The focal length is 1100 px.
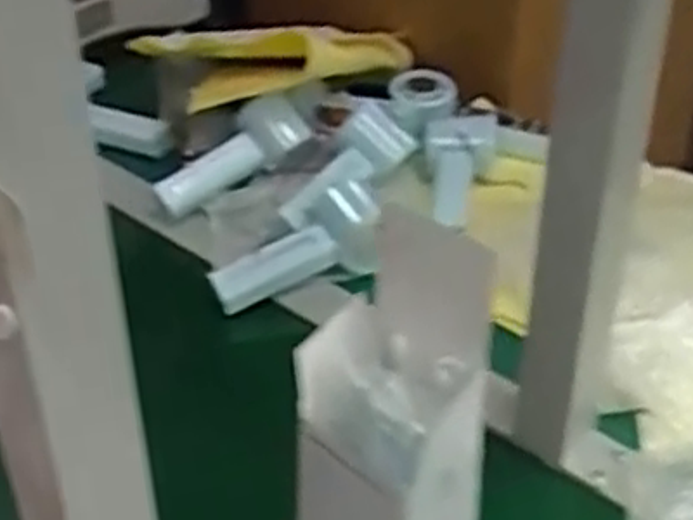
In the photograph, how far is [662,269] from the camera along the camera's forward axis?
0.831m

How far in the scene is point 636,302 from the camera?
816 mm

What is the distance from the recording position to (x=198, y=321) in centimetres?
93.5

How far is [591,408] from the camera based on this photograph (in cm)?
73.8

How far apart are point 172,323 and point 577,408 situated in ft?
1.208

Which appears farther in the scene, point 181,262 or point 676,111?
point 676,111

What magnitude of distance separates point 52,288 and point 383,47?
392 millimetres

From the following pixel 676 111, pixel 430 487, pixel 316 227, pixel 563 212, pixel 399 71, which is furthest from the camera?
pixel 676 111

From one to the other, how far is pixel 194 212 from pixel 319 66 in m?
0.176

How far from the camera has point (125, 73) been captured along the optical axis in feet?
3.614

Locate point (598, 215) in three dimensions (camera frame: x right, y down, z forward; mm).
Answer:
(135, -23, 613)

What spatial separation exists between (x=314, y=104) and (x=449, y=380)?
55.3 cm

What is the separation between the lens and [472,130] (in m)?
1.011

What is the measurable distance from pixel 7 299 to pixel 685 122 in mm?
1270

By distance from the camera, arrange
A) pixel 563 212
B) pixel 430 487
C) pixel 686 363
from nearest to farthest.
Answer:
pixel 430 487 → pixel 563 212 → pixel 686 363

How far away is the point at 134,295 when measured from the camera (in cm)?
95.2

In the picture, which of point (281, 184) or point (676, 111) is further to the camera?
point (676, 111)

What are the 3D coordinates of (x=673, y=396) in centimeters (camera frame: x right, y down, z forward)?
(21.8, 9.2, 76.2)

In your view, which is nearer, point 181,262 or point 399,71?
point 181,262

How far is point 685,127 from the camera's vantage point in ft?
4.802

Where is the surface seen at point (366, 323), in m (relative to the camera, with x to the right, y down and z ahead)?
(0.010, 0.032, 0.552)

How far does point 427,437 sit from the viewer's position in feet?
1.669

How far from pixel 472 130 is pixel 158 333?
0.334 m
